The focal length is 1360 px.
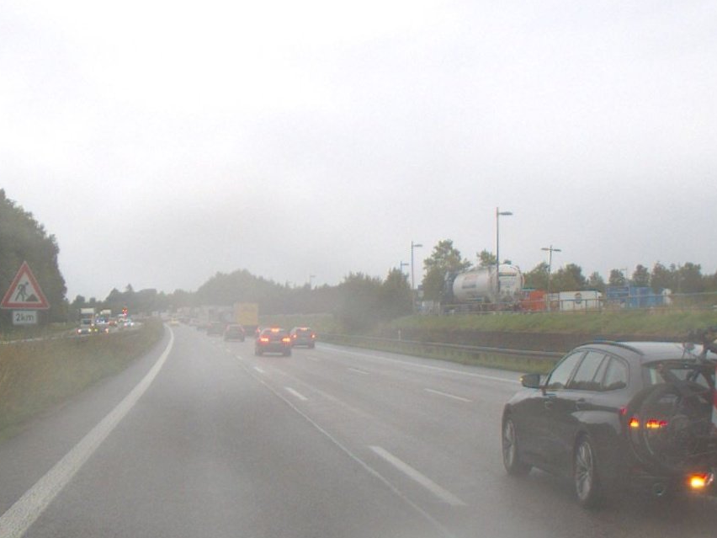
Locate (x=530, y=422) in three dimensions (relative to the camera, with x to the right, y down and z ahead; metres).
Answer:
(1.79, 1.54, 14.43)

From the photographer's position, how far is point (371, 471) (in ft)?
48.5

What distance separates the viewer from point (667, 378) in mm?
10235

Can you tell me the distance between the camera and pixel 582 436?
10.6 metres

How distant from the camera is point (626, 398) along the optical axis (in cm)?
1041

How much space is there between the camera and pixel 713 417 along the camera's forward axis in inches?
401

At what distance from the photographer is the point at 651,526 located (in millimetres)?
10847

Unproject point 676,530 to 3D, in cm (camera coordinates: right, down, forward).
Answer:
(241, 190, 1054)

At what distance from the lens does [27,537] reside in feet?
32.3

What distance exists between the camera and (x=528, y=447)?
47.6 feet

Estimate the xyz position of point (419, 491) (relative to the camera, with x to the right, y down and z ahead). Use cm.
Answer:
(58, 204, 1310)

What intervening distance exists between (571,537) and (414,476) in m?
4.22

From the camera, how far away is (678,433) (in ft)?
34.2
